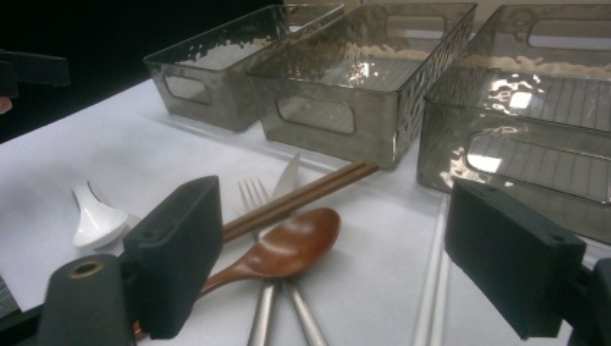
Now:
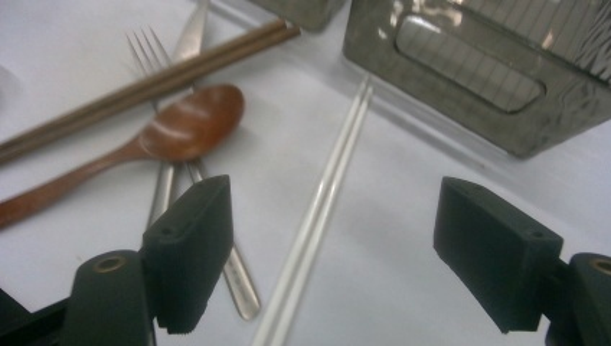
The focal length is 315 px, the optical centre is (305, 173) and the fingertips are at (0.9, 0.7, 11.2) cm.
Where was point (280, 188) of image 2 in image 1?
[381, 305]
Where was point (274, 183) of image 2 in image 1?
[374, 301]
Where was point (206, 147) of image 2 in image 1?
[308, 261]
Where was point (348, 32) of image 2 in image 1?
[419, 164]
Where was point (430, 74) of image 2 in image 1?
[509, 182]
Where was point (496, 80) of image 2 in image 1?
[581, 173]
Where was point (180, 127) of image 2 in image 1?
[284, 244]
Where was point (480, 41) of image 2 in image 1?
[551, 141]
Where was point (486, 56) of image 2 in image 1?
[562, 153]
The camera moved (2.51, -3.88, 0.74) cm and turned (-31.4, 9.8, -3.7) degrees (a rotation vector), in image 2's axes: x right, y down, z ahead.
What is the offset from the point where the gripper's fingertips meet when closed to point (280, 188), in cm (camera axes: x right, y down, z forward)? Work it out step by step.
In image 1: (381, 305)
Lens distortion: small
Corrected for the turn = (381, 305) rotated by (31.4, -9.8, 3.7) degrees = (319, 126)
Disparity in y = 126 - 188 = -62 px
Pixels from centre = 126 - 173 = -47 px
Depth = (focal length × move down - pixels from centre × move ahead) / disparity = (315 × (-3.88) - (-47) × 0.74) / (-62) = (-1222.2 - (-34.78)) / (-62) = -1187.42 / (-62) = 19.2 cm
Right of the camera = (x - centre x) × depth / focal length = (280 - 305) × 19.2 / 315 = -1.5 cm
Down from the camera = (y - centre y) × depth / focal length = (188 - 173) × 19.2 / 315 = 0.9 cm
Offset = (right, down, depth) - fingertips = (-1.5, 0.9, 19.2) - (0.9, 0.7, 11.2) = (-2.4, 0.2, 8.0) cm
Between the fingers? no
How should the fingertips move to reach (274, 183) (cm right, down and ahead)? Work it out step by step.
In image 1: (374, 301)
Lens distortion: small
Corrected for the turn = (374, 301) rotated by (31.4, -9.8, 3.7) degrees = (313, 123)
Disparity in y = 123 - 183 = -60 px
Pixels from centre = 123 - 173 = -50 px
Depth = (focal length × move down - pixels from centre × move ahead) / disparity = (315 × (-3.88) - (-50) × 0.74) / (-60) = (-1222.2 - (-37)) / (-60) = -1185.2 / (-60) = 19.8 cm
Right of the camera = (x - centre x) × depth / focal length = (274 - 305) × 19.8 / 315 = -1.9 cm
Down from the camera = (y - centre y) × depth / focal length = (183 - 173) × 19.8 / 315 = 0.6 cm
Offset = (right, down, depth) - fingertips = (-1.9, 0.6, 19.8) - (0.9, 0.7, 11.2) = (-2.8, -0.1, 8.6) cm
Between the fingers? no
